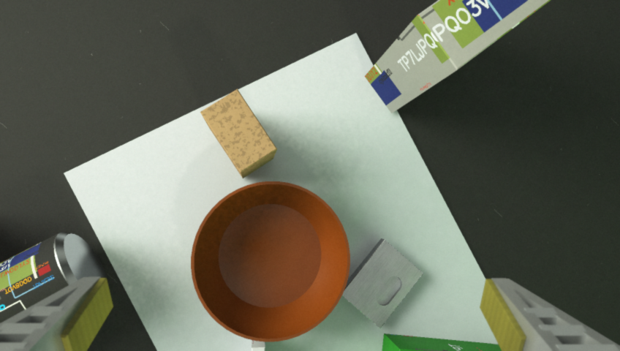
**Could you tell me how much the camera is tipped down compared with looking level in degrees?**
82

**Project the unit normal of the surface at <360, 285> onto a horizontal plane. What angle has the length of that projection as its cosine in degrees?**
90

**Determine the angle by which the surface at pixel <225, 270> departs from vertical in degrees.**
90

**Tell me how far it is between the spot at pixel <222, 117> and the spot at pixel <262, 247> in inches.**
5.0

